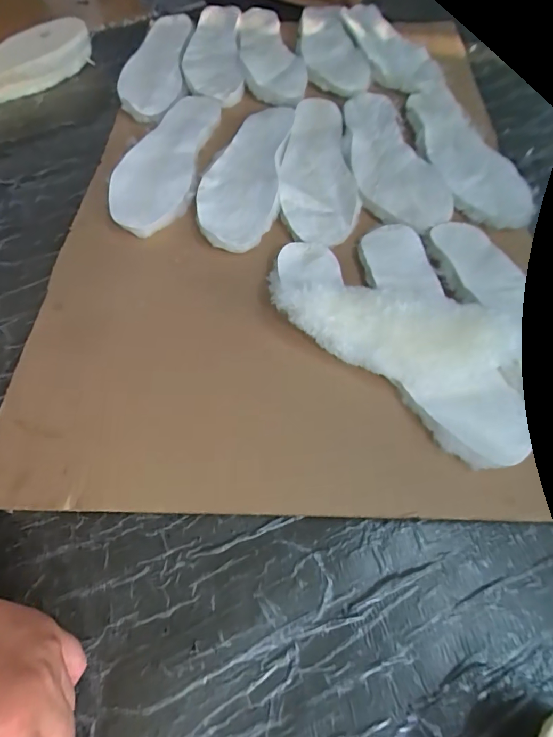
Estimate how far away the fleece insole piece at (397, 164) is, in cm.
50.3
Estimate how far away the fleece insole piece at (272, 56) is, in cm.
62.9
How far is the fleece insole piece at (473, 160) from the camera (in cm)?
50.7
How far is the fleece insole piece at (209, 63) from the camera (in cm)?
63.2
